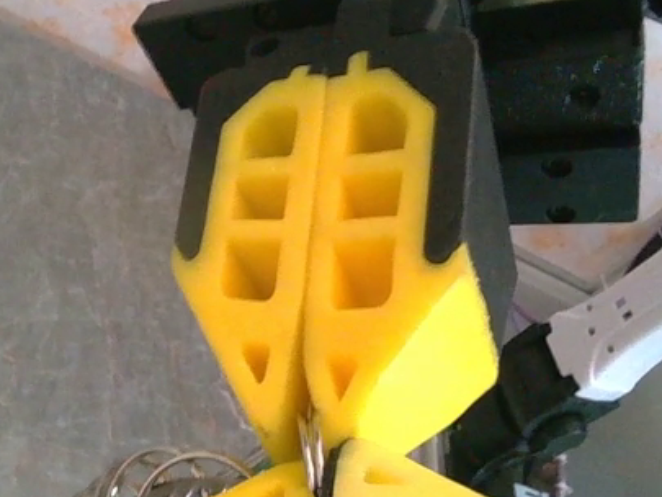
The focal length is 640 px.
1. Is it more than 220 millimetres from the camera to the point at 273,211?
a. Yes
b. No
b
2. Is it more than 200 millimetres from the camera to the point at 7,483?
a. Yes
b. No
a
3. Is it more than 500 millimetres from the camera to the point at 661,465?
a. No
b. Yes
b
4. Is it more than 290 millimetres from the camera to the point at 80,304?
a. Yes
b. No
a
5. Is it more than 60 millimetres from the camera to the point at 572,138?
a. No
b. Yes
b
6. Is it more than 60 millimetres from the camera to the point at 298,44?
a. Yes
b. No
a
